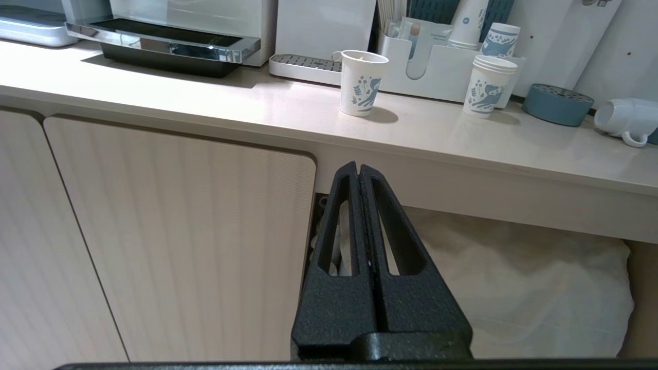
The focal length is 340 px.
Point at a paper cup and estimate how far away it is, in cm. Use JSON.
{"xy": [501, 39], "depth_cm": 63.3}
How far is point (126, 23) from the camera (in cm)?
61.6
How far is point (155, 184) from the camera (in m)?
0.526
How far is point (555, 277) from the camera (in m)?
0.742
